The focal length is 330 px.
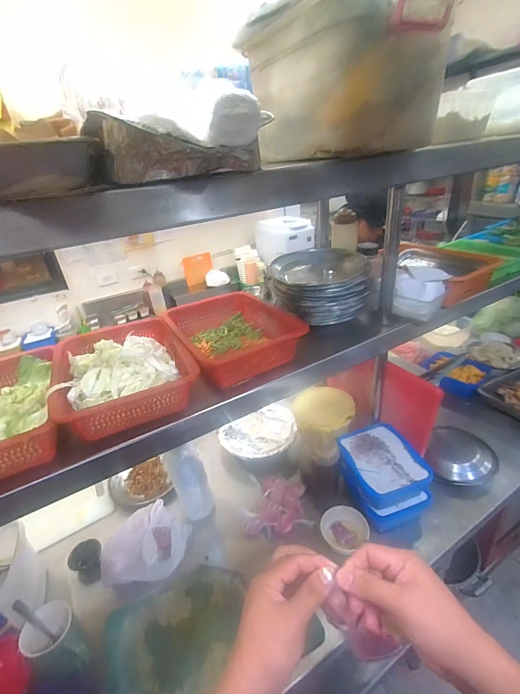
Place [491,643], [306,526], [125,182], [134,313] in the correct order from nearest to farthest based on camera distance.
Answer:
1. [491,643]
2. [125,182]
3. [306,526]
4. [134,313]

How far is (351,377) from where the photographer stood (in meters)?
1.062

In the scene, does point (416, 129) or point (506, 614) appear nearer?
point (416, 129)

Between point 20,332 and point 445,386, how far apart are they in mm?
2179

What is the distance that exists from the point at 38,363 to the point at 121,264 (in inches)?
61.04

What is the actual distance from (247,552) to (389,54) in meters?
1.009

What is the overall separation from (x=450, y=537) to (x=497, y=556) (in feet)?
2.429

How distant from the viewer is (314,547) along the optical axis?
792 millimetres

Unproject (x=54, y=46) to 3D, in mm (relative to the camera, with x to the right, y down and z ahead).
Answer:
(-1116, -1637, 1802)

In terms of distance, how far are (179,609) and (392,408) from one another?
706 mm

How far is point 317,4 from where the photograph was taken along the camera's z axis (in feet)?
1.448

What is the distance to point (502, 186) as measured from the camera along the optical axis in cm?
157.8

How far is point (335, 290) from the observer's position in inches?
28.09

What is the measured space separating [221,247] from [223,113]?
6.940 ft

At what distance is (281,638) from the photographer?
30.8 centimetres

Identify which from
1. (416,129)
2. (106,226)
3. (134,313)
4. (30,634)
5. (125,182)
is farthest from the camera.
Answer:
(134,313)

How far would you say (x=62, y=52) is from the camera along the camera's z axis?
1.821m

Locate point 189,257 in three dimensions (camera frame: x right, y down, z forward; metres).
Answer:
(-0.478, -0.613, 2.257)

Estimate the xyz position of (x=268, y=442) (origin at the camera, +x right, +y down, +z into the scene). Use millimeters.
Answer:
(25, 292, 1010)

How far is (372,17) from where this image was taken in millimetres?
414

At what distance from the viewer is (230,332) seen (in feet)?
2.620

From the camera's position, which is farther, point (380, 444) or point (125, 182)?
point (380, 444)

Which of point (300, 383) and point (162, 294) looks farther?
point (162, 294)
